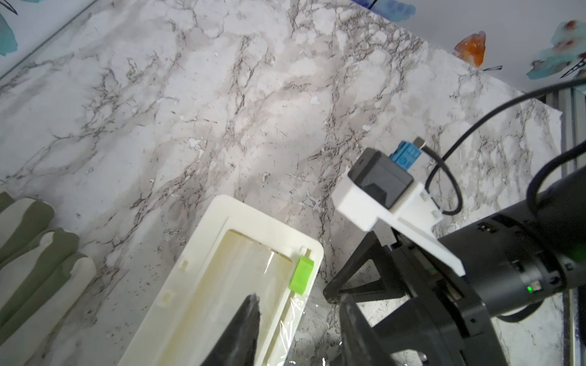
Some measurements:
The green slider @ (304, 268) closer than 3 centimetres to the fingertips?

no

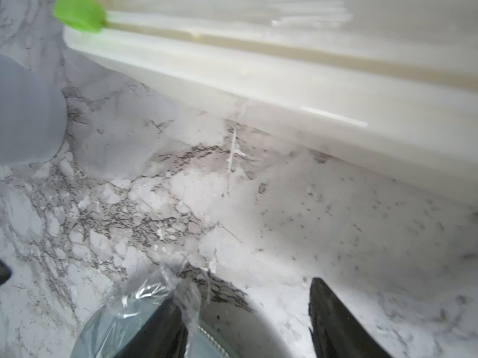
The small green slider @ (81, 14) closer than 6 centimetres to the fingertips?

no

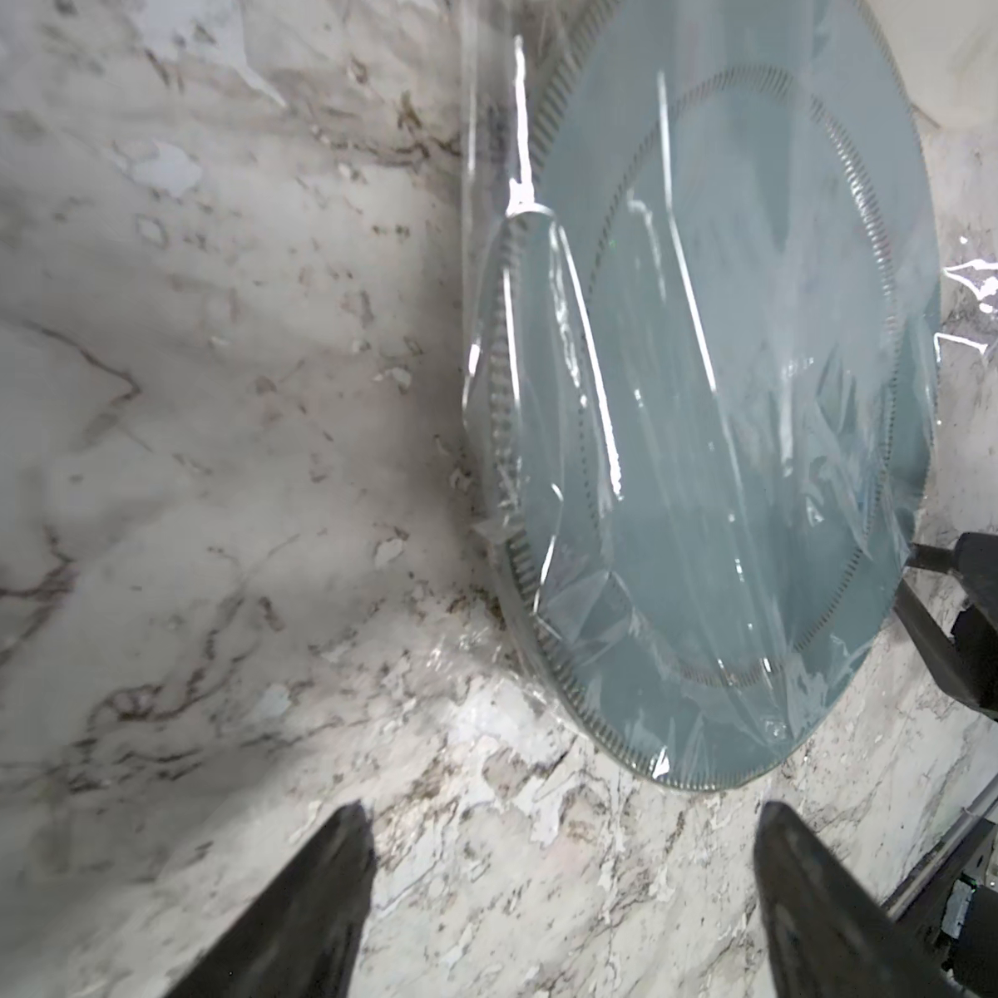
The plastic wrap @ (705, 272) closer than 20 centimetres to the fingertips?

yes

